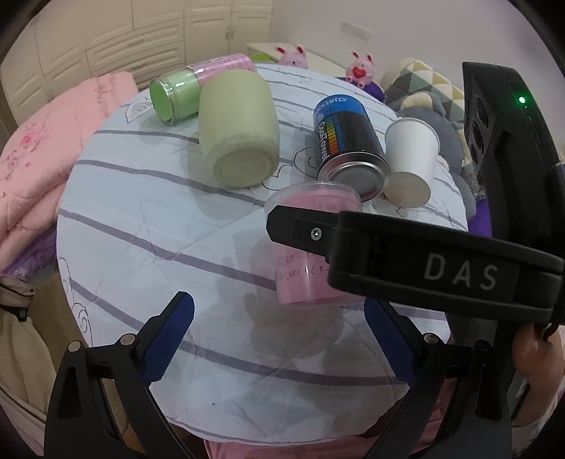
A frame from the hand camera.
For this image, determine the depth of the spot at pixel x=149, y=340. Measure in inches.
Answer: 2.6 in
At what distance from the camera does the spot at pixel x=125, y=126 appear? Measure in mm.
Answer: 210 mm
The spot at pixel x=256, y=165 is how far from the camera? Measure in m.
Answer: 0.162 m
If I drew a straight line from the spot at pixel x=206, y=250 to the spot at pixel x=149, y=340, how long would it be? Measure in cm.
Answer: 9.1 cm
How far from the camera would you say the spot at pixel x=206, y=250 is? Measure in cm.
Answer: 15.3 cm
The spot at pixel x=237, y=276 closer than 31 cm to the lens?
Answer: Yes
